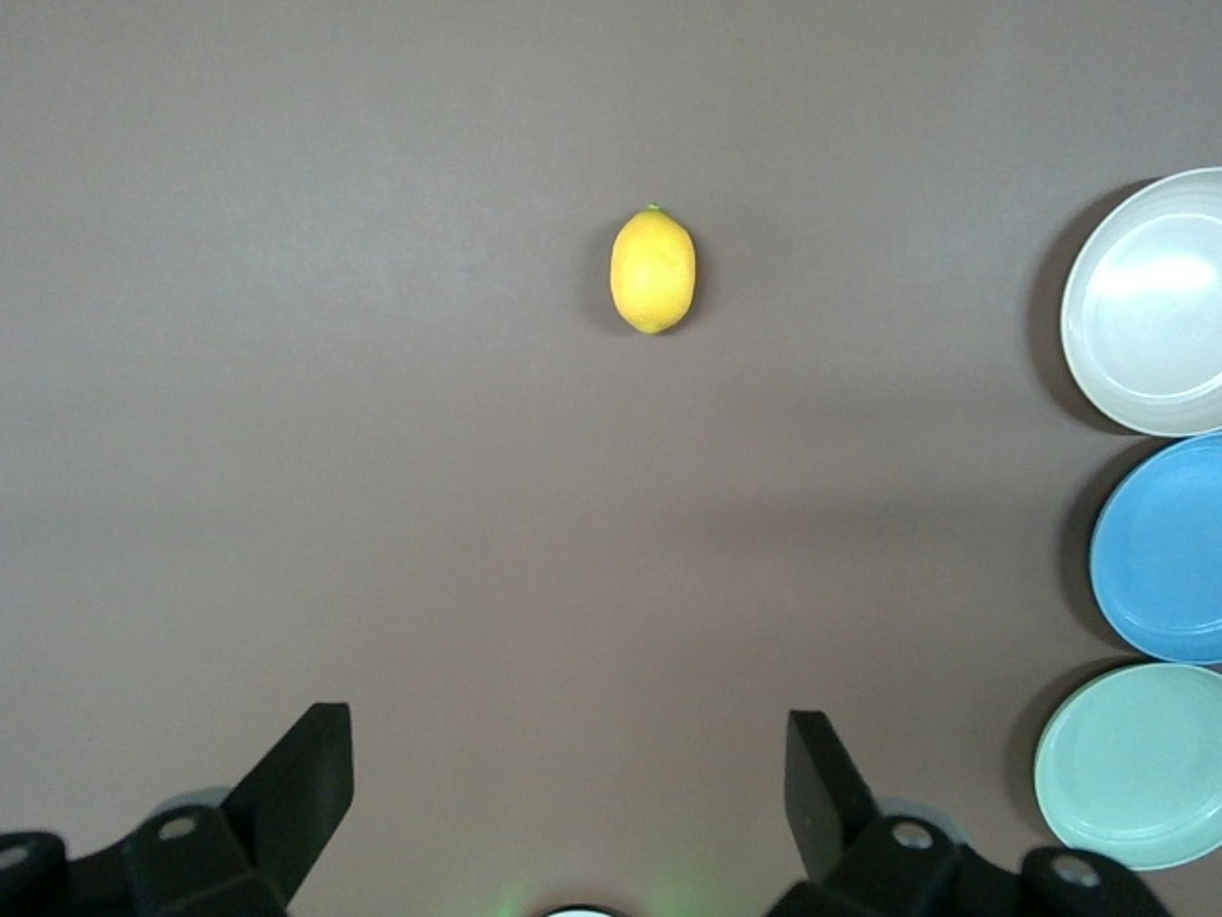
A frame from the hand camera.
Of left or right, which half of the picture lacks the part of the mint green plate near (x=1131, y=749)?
Left

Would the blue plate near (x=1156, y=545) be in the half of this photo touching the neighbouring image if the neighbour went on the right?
Yes

